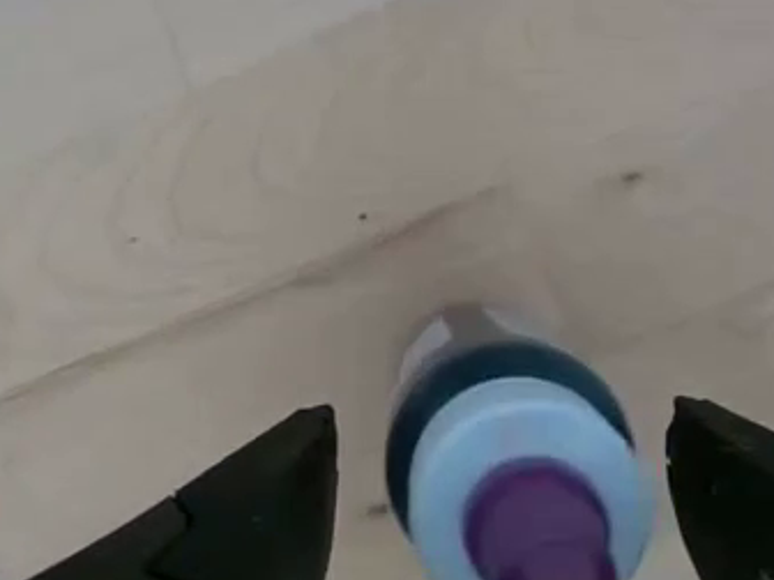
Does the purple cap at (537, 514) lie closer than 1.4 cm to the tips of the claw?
nope

